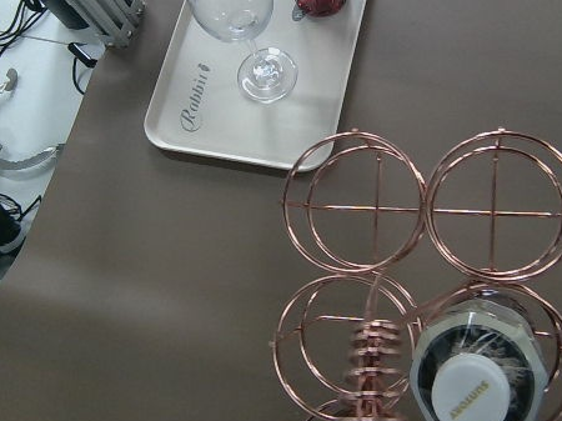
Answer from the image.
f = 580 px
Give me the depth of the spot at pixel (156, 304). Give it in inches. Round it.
Approx. 24 inches
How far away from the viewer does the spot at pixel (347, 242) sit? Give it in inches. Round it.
Approx. 23 inches
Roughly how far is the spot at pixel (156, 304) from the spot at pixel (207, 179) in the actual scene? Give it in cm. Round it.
Approx. 14 centimeters
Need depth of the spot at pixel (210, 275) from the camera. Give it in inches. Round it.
Approx. 24 inches
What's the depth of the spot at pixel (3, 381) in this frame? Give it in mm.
Approx. 624 millimeters
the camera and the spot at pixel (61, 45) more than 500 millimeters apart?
Yep
